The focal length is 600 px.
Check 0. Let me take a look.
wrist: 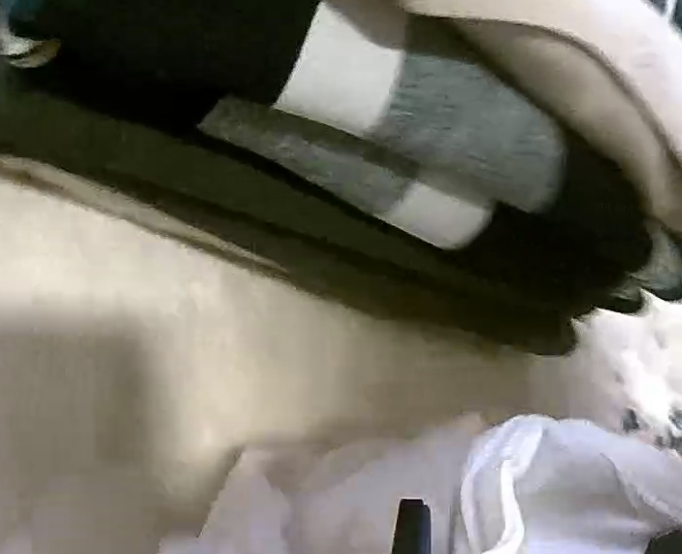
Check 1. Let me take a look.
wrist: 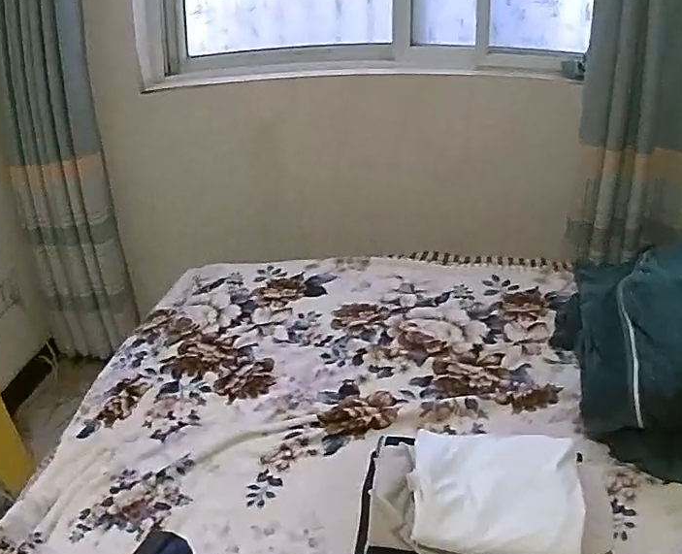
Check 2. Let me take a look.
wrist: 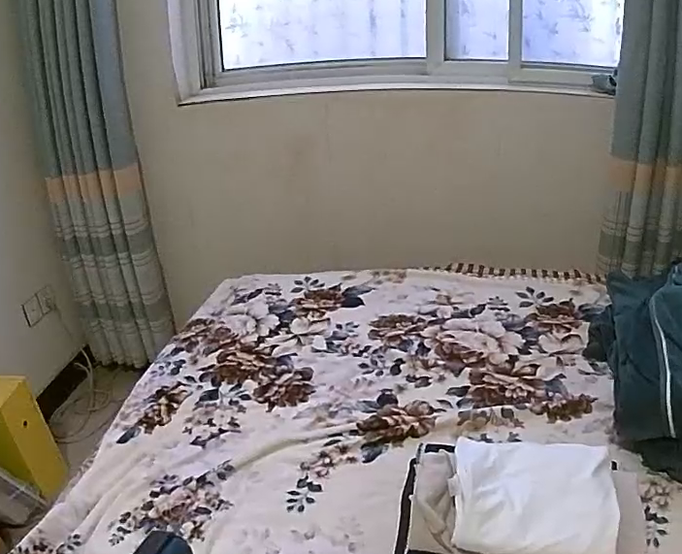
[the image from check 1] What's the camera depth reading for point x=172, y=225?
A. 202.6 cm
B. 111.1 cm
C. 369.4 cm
A. 202.6 cm
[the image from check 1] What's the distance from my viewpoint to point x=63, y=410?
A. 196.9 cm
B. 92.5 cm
A. 196.9 cm
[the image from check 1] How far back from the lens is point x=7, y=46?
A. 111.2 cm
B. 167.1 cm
B. 167.1 cm
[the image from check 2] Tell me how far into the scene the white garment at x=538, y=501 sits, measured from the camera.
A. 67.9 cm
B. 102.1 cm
A. 67.9 cm
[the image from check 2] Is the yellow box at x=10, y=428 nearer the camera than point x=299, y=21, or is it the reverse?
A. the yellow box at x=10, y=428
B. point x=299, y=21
A. the yellow box at x=10, y=428
